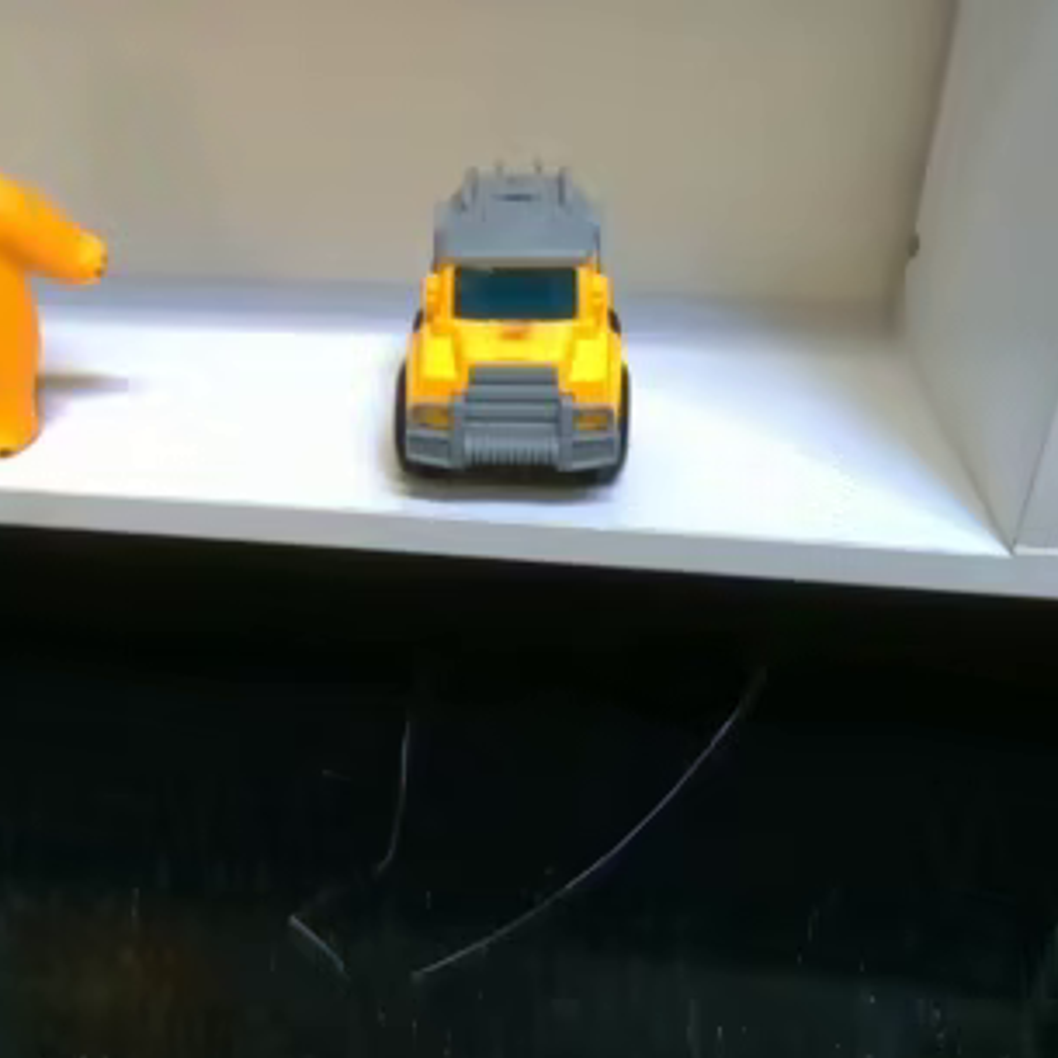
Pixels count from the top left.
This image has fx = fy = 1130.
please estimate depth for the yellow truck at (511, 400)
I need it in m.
Roughly 0.280 m.
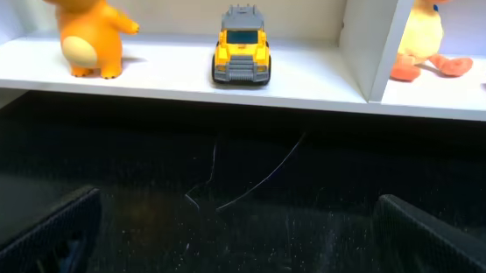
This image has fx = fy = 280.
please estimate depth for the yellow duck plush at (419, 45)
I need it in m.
Roughly 0.321 m.
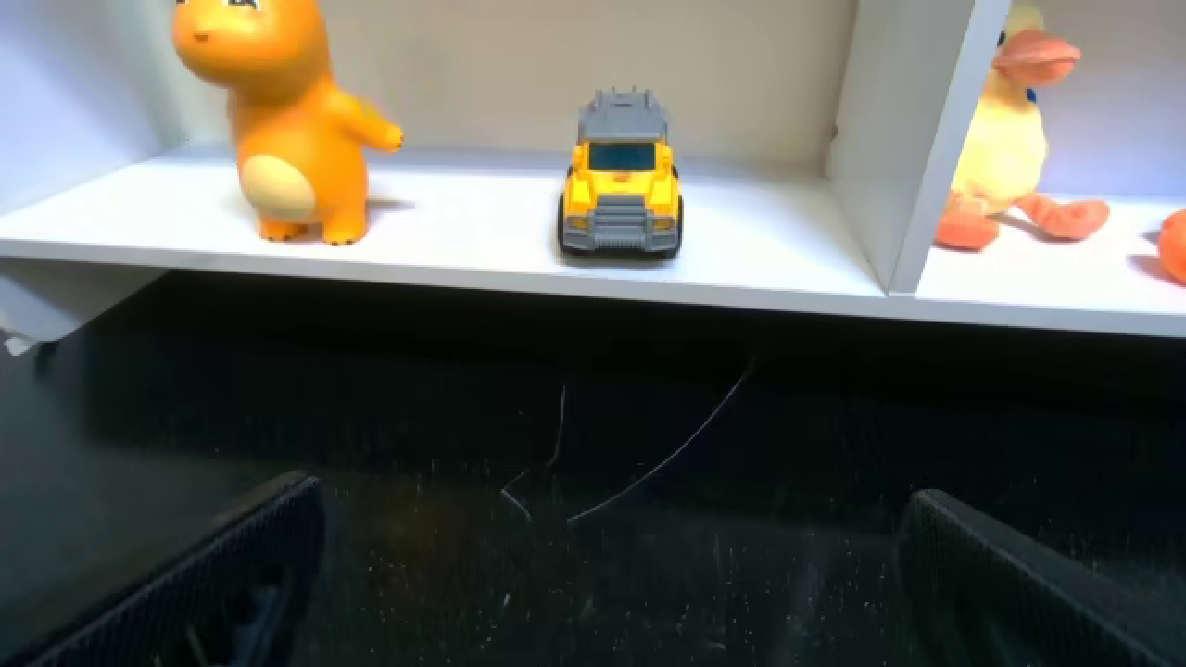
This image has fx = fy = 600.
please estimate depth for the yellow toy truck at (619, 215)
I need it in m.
Roughly 0.279 m.
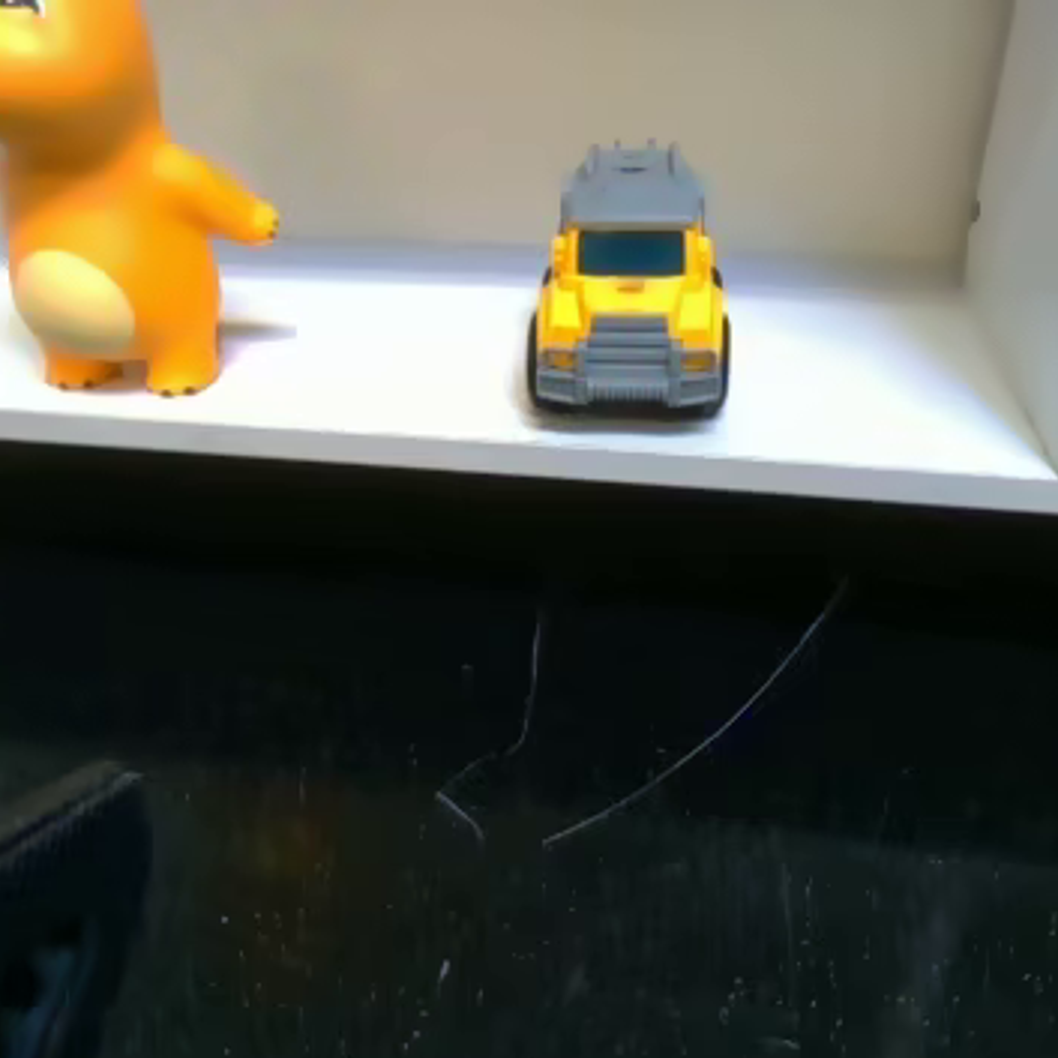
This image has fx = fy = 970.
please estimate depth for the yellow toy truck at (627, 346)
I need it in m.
Roughly 0.279 m.
